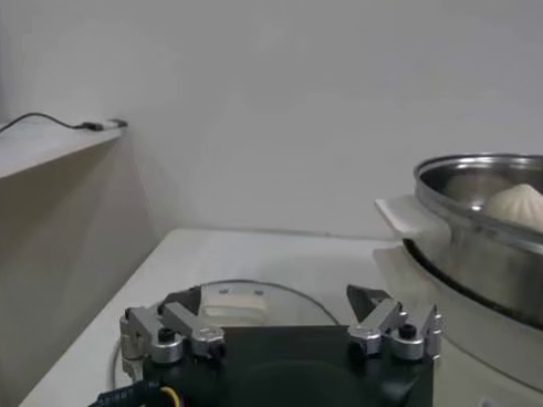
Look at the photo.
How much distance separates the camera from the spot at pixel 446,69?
approximately 64.0 centimeters
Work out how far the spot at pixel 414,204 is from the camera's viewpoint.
approximately 36.6 centimeters
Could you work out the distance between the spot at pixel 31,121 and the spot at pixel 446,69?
approximately 82.2 centimeters
